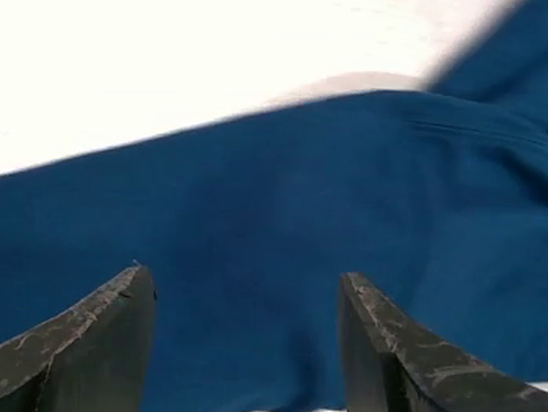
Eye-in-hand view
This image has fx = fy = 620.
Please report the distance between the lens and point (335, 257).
~274 mm
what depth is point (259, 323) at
~265 mm
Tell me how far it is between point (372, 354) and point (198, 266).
~162 mm
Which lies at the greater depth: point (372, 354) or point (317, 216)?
point (317, 216)
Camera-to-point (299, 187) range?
~264 mm
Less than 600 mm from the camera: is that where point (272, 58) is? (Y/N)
Y
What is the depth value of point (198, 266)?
~252 mm
